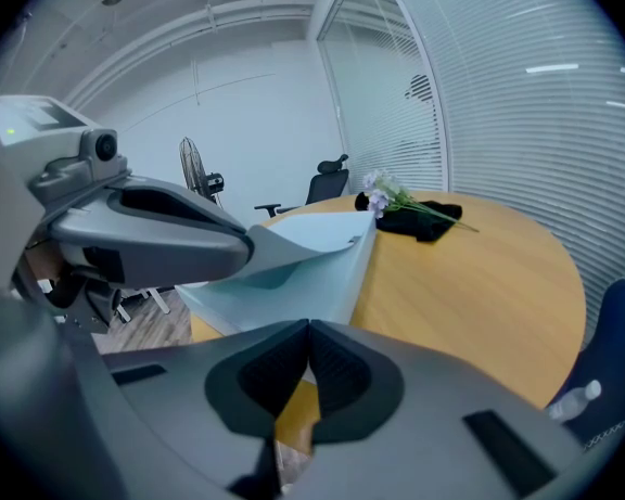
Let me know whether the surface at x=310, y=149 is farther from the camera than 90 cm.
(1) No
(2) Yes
2
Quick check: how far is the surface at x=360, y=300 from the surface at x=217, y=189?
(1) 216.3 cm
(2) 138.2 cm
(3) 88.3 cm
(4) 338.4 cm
2
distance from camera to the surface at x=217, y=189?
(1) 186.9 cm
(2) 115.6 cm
2
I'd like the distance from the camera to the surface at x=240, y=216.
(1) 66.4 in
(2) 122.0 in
1
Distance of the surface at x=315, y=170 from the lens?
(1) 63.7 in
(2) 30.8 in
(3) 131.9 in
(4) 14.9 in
1
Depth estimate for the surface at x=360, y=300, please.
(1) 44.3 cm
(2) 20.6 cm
2
